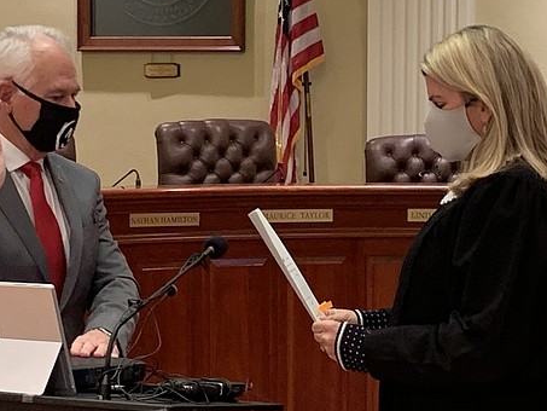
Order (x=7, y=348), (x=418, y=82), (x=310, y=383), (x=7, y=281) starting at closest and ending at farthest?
1. (x=7, y=348)
2. (x=7, y=281)
3. (x=310, y=383)
4. (x=418, y=82)

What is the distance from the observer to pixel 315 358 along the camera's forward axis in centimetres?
511

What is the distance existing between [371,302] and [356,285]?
0.28 feet

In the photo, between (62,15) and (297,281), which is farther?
(62,15)

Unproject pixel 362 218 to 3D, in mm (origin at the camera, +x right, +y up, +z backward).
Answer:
(340, -48, -5162)

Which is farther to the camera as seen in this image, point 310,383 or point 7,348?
point 310,383

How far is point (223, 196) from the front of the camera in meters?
5.08

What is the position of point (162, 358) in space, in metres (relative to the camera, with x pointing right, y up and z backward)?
(-0.41, -0.56, -4.99)

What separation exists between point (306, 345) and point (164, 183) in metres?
1.45

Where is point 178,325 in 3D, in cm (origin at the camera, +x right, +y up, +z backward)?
(-35, -45, -502)

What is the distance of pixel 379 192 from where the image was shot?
202 inches

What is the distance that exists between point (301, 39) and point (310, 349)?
10.00 feet

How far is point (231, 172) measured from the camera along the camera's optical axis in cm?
642

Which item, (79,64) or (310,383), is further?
(79,64)

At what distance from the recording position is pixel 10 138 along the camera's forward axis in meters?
2.56

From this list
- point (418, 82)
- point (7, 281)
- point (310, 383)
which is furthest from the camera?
point (418, 82)

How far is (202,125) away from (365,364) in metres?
4.10

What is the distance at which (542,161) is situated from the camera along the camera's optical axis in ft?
7.94

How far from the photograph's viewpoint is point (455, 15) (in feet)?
24.7

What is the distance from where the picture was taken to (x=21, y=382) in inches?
79.8

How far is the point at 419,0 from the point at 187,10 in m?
1.47

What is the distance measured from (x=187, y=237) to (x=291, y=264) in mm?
2445

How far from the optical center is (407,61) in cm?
769
